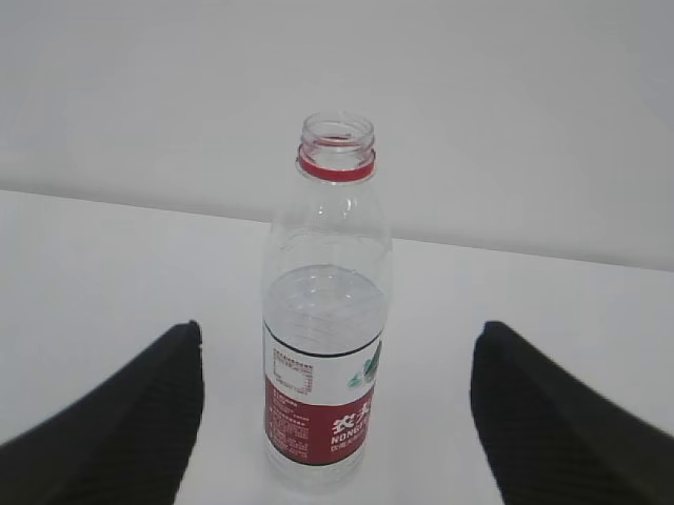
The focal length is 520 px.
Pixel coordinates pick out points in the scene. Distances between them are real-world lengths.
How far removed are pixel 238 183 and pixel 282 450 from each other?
303mm

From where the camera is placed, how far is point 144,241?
1.645ft

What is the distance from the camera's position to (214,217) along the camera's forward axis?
54.1 centimetres

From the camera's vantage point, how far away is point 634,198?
1.600 ft

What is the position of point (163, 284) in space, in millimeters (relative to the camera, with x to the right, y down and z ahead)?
(-154, 45, 454)

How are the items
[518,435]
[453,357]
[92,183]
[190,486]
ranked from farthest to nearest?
[92,183] > [453,357] > [190,486] > [518,435]

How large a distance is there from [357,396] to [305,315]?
6.2 cm

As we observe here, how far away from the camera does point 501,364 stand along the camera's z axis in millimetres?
98

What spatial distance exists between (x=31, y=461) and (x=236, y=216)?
492mm

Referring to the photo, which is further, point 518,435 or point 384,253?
point 384,253

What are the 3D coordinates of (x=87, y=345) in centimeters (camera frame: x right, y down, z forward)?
(-19.0, 8.5, 39.3)

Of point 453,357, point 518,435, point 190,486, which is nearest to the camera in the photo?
point 518,435

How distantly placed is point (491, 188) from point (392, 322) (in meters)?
0.17

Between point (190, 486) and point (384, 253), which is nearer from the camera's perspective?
point (190, 486)

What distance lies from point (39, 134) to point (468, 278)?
445mm

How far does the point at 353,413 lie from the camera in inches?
10.67

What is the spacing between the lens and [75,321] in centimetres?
41.2

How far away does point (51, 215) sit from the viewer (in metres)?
0.53

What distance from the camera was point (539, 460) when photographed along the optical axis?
8.3cm

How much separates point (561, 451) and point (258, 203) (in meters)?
0.48

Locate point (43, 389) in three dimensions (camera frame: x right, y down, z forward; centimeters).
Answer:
(-20.3, 10.8, 35.8)

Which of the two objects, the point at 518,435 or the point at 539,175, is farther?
the point at 539,175

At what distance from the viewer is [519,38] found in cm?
41.3
